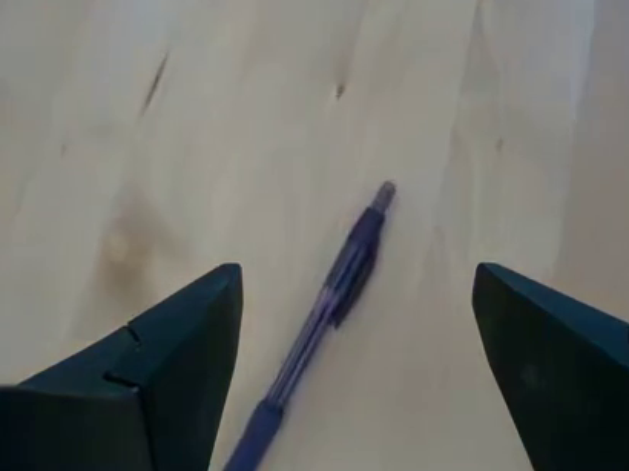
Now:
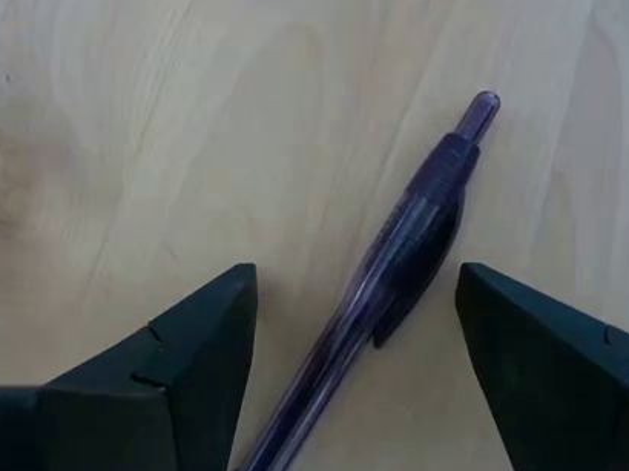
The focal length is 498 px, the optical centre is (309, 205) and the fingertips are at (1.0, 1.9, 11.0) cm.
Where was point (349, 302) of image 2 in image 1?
[318, 302]
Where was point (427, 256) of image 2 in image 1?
[359, 277]
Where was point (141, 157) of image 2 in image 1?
[204, 232]
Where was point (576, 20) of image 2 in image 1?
[444, 133]
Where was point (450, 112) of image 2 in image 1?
[368, 195]
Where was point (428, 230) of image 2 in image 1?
[359, 263]
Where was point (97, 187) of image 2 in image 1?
[180, 250]
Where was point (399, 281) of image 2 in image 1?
[345, 290]
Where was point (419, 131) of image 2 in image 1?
[352, 207]
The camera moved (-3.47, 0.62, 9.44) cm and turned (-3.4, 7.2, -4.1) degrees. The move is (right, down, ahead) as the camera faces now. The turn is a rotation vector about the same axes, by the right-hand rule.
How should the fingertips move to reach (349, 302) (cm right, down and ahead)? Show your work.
Match in image 1: (318, 302)
Lens distortion: small
With the camera's turn undone = (318, 302) rotated by (3.4, -7.2, 4.1) degrees = (250, 270)
Parallax in x = 250 - 349 = -99 px
Pixels from centre = 250 - 309 = -59 px
Depth = (focal length * move right - pixels from centre * move ahead) / parallax = (498 * (-3.47) - (-59) * 9.44) / (-99) = (-1728.06 - (-556.96)) / (-99) = -1171.1 / (-99) = 11.8 cm
Right of the camera = (x - centre x) * depth / focal length = (349 - 309) * 11.8 / 498 = 0.9 cm
Down from the camera = (y - centre y) * depth / focal length = (302 - 205) * 11.8 / 498 = 2.3 cm
From the fingertips = (right, down, depth) - fingertips = (0.9, 2.3, 11.8) - (1.0, 1.9, 11.0) = (-0.1, 0.4, 0.8) cm
If I closed now, would that point be between the fingertips? maybe
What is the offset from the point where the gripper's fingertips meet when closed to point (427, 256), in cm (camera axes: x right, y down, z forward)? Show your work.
Match in image 1: (359, 277)
Lens distortion: small
With the camera's turn undone = (359, 277) rotated by (3.4, -7.2, 4.1) degrees = (292, 248)
Parallax in x = 292 - 427 = -135 px
Pixels from centre = 292 - 309 = -17 px
Depth = (focal length * move right - pixels from centre * move ahead) / parallax = (498 * (-3.47) - (-17) * 9.44) / (-135) = (-1728.06 - (-160.48)) / (-135) = -1567.58 / (-135) = 11.6 cm
Right of the camera = (x - centre x) * depth / focal length = (427 - 309) * 11.6 / 498 = 2.7 cm
Down from the camera = (y - centre y) * depth / focal length = (256 - 205) * 11.6 / 498 = 1.2 cm
From the fingertips = (right, down, depth) - fingertips = (2.7, 1.2, 11.6) - (1.0, 1.9, 11.0) = (1.7, -0.7, 0.6) cm
If I closed now, would that point be between the fingertips? maybe
